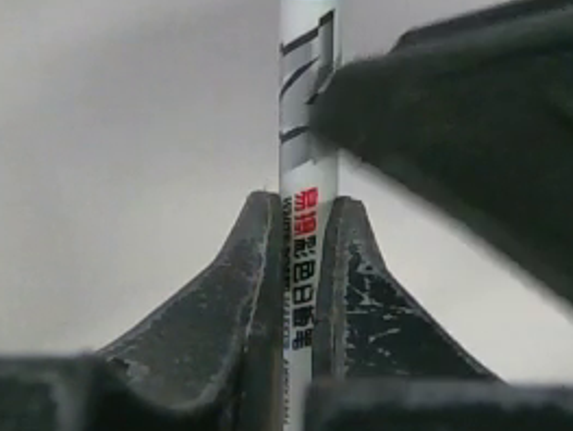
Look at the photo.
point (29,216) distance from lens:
14 inches.
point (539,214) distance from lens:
5 inches.
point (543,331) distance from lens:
17 inches.
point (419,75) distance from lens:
5 inches.
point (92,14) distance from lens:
15 inches.
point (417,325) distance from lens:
4 inches.
